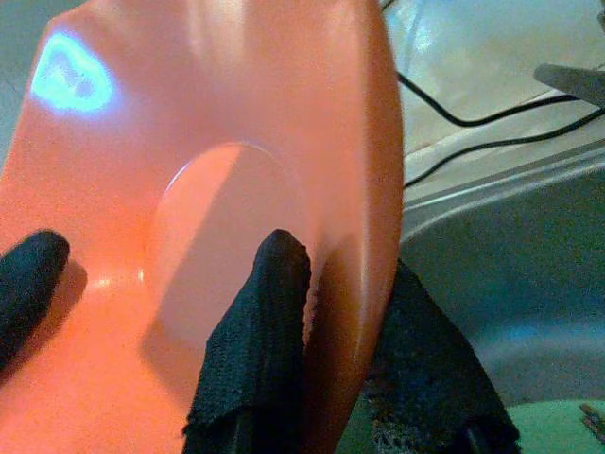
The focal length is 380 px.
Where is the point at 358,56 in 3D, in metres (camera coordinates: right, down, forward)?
(0.012, -0.033, 0.075)

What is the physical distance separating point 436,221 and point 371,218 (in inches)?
13.02

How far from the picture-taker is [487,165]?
39.0 cm

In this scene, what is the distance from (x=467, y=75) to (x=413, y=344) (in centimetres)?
40.1

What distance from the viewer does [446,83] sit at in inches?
15.97

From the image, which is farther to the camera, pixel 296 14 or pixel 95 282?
pixel 95 282

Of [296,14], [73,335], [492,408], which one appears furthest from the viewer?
[73,335]

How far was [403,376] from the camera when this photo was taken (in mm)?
60

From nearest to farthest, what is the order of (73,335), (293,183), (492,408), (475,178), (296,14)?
(492,408)
(296,14)
(293,183)
(73,335)
(475,178)

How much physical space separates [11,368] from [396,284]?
16.4 centimetres

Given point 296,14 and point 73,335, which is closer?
point 296,14

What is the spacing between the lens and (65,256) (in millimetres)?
160

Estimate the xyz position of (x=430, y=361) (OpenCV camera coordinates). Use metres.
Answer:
(0.021, 0.022, 0.059)

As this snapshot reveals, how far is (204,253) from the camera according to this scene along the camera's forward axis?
15.9 cm

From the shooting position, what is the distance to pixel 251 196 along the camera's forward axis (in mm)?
144

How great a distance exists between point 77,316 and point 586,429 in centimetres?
37.8

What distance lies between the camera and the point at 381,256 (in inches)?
2.64

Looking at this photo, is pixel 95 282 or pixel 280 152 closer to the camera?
pixel 280 152

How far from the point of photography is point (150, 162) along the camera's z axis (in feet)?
0.60

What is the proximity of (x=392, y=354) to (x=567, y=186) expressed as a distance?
31.1 cm

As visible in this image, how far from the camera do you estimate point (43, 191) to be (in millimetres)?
181

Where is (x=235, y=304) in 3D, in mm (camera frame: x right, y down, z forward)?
(-12, 16, 71)

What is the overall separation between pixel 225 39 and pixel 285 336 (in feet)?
0.35
